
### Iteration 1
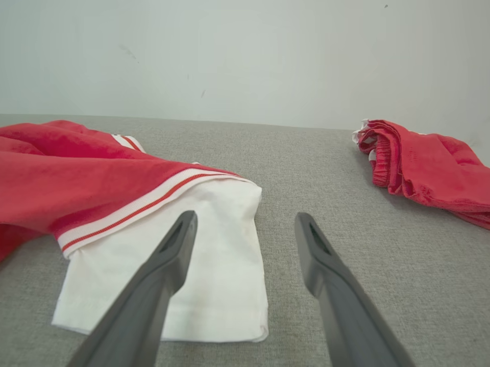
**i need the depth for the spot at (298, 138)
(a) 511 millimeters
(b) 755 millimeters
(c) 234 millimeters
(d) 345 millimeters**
d

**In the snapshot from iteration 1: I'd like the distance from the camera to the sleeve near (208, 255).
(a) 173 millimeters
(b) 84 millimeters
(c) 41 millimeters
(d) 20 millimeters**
a


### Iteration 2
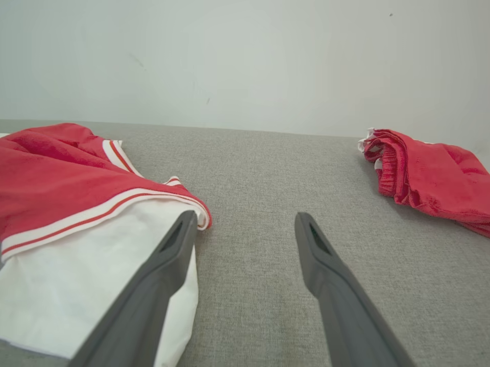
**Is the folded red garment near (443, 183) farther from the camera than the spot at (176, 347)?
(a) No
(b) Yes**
b


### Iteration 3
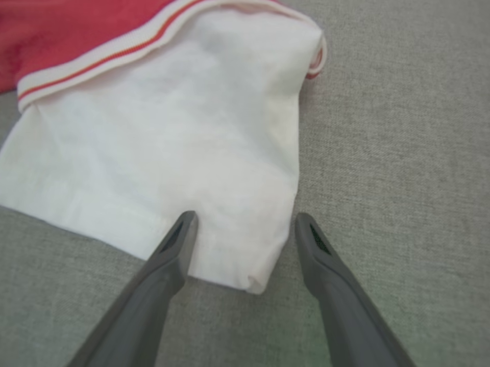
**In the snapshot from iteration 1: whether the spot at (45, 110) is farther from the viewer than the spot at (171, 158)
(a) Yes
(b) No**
a

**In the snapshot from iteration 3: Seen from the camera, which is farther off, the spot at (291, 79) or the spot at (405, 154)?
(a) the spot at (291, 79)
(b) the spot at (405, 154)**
b

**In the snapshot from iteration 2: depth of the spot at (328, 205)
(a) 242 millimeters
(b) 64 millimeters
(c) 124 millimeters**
a

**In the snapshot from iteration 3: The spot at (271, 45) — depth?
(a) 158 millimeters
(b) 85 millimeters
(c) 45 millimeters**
b

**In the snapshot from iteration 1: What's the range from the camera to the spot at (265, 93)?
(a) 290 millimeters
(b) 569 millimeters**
b

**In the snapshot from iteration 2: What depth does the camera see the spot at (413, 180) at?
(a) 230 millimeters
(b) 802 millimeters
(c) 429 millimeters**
a

